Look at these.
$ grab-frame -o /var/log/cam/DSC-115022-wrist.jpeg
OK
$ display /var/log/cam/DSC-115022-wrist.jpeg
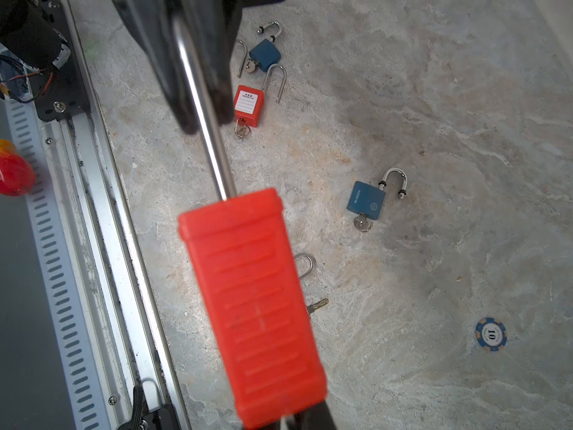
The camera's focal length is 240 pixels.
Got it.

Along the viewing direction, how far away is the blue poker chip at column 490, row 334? I'd estimate 32.0 cm.
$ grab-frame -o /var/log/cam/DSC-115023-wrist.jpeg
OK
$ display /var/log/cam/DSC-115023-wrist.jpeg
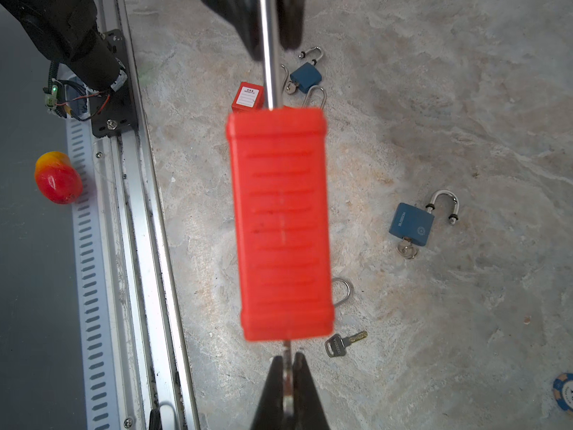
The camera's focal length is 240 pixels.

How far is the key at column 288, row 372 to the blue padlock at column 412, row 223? 28.0 cm
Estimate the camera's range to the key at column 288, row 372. The depth is 8.0 cm.
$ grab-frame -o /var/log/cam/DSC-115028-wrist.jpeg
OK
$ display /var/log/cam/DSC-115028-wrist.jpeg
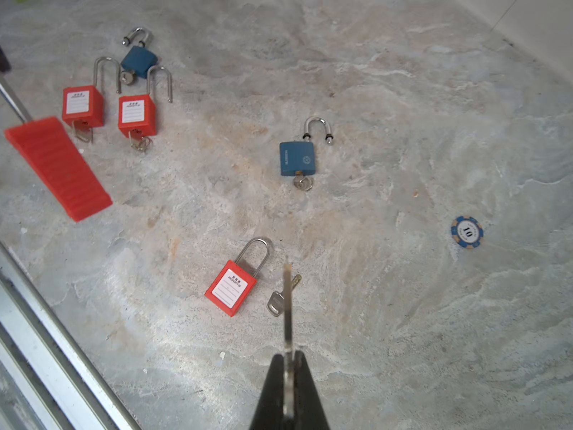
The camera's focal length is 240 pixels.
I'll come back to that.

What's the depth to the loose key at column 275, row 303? It's about 27.6 cm away.
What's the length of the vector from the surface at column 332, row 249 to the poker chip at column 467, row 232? Estimated: 17.7 cm.
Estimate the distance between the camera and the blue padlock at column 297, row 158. About 31.4 cm.
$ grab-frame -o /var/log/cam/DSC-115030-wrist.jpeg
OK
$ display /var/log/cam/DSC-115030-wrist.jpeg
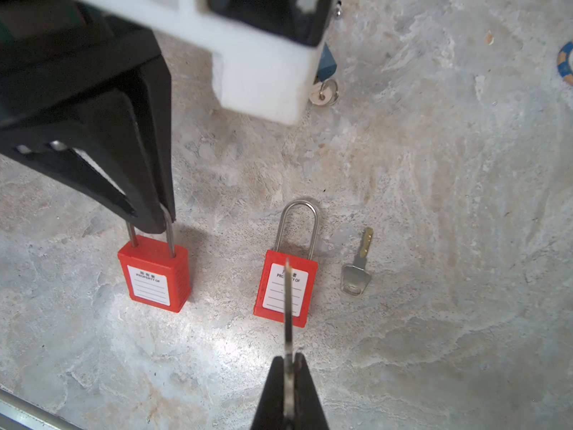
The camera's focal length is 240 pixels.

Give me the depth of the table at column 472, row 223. Estimated at 19.9 cm.
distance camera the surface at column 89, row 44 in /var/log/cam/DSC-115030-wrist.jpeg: Somewhere near 7.9 cm.
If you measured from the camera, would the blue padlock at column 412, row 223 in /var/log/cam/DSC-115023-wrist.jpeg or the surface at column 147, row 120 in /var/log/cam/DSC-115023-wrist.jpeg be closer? Pretty sure it's the blue padlock at column 412, row 223 in /var/log/cam/DSC-115023-wrist.jpeg.
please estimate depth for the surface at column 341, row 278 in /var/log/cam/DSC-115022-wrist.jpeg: The camera is 33.3 cm from the surface at column 341, row 278 in /var/log/cam/DSC-115022-wrist.jpeg.
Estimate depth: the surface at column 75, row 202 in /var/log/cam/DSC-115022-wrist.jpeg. 34.3 cm from the camera.
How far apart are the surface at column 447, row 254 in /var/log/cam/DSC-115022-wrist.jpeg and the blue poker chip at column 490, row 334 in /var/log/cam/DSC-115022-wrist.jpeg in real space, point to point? Just about 11.0 cm.
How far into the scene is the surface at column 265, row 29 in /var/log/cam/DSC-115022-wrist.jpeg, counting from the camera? Looks like 41.3 cm.
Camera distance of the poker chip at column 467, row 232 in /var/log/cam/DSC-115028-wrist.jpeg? The camera is 31.4 cm from the poker chip at column 467, row 232 in /var/log/cam/DSC-115028-wrist.jpeg.
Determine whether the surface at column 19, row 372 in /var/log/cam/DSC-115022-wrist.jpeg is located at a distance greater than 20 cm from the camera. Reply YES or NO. YES
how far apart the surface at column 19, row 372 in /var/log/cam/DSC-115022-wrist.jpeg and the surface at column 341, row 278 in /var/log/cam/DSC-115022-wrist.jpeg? Best guess: 44.1 cm.
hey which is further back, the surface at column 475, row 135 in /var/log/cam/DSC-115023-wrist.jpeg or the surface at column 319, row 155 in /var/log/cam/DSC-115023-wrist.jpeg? The more distant is the surface at column 475, row 135 in /var/log/cam/DSC-115023-wrist.jpeg.
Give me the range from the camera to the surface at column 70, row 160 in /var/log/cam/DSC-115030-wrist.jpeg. It's about 11.5 cm away.
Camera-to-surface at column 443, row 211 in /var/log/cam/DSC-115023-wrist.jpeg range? About 32.7 cm from the camera.
